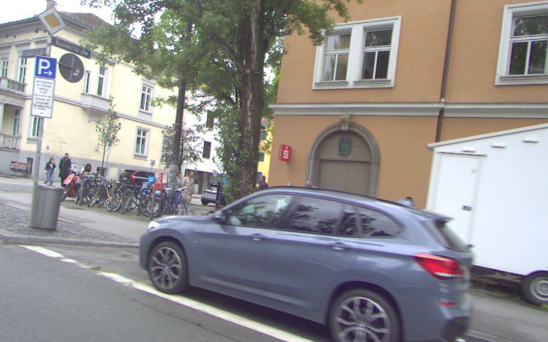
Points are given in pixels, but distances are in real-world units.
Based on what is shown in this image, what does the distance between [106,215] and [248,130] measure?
5.03 meters

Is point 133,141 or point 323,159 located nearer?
point 323,159

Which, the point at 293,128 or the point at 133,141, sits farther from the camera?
the point at 133,141

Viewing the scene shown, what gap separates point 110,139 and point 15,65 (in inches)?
413

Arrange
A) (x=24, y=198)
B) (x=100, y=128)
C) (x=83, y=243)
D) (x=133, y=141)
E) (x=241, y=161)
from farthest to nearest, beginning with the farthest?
(x=133, y=141) → (x=100, y=128) → (x=24, y=198) → (x=241, y=161) → (x=83, y=243)

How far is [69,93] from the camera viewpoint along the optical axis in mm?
28434

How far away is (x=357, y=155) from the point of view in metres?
16.0

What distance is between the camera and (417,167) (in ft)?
48.1

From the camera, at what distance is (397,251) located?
12.6 feet

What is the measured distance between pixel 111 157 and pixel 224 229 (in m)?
29.8

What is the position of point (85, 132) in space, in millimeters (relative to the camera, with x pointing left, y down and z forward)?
(14196, -2773, 29717)

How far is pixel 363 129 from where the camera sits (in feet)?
51.4

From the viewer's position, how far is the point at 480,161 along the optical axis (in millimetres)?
7573

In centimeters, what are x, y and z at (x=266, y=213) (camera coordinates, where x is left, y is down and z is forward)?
(13, 65, 621)

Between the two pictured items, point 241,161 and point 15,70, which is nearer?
point 241,161

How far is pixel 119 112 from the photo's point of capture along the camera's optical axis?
106 feet

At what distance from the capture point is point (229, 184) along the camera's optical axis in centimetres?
1118

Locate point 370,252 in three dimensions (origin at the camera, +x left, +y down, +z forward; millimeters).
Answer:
(-952, 780, 3930)

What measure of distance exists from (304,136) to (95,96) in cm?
1961

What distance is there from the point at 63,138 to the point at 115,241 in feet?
77.7

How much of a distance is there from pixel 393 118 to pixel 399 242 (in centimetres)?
1207

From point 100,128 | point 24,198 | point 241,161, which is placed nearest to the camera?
point 241,161

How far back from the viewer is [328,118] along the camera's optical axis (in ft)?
54.5
